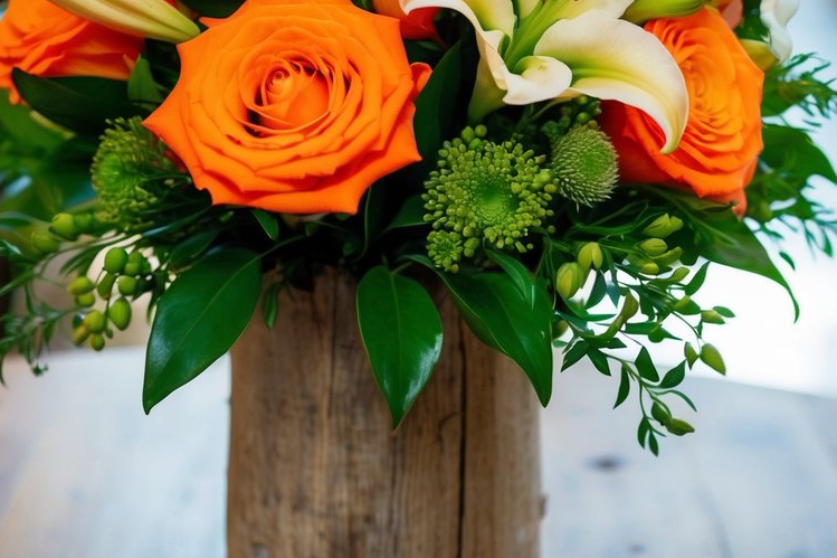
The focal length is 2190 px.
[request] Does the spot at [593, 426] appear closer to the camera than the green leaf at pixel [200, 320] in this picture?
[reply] No.
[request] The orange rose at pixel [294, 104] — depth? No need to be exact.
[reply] Approximately 78 cm.
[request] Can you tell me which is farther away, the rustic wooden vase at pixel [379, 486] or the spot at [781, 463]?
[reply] The spot at [781, 463].
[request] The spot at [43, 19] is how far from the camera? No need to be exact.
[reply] Approximately 86 cm.
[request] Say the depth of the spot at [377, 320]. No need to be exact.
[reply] Approximately 80 cm.
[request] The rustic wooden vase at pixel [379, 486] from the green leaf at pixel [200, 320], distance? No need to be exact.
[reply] Approximately 14 cm.
